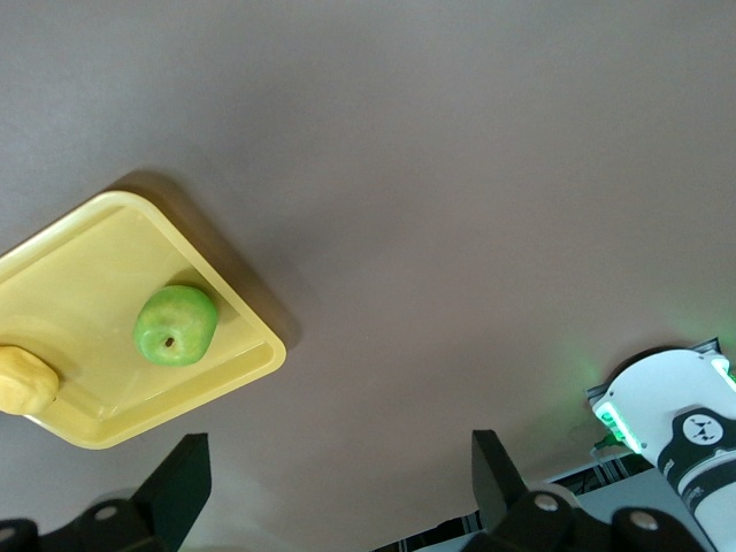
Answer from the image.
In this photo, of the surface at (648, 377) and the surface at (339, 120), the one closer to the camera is the surface at (339, 120).
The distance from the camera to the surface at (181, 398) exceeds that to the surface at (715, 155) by 4.4 in.
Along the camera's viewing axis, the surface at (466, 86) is 15.3 in out.
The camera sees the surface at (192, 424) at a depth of 24.4 in.
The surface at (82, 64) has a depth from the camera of 13.9 in.
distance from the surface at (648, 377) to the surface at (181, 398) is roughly 24.0 in
